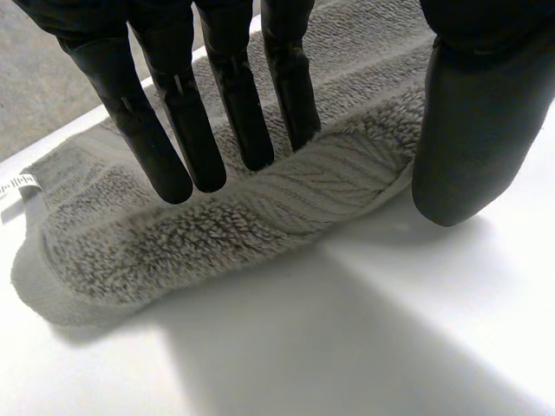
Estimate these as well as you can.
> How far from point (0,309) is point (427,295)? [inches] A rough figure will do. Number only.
10
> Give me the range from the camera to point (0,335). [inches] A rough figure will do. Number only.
8
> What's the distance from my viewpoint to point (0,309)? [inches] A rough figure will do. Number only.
9
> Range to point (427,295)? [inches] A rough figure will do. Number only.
6
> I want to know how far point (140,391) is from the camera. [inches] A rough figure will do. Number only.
6
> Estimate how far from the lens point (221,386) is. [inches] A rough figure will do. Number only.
6
